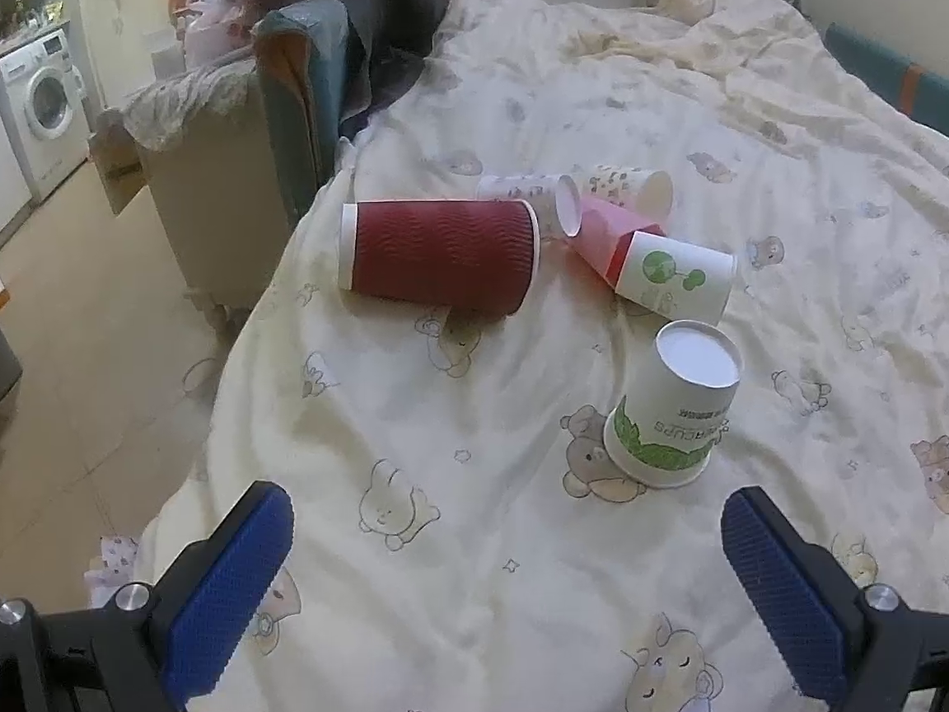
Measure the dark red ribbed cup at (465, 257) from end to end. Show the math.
Real size ~ 13.1 cm
Opposite edges: (338, 257), (538, 257)
Apparent size = 538 - 338 = 200 px
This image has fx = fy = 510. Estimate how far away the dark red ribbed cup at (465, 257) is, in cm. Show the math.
Depth = focal length * real size / apparent size = 510 * 13.1 / 200 = 33.4 cm
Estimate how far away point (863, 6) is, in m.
1.061
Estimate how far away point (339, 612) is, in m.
0.192
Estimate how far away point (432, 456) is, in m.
0.291
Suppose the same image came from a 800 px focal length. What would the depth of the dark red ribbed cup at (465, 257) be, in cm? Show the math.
Depth = focal length * real size / apparent size = 800 * 13.1 / 200 = 52.4 cm
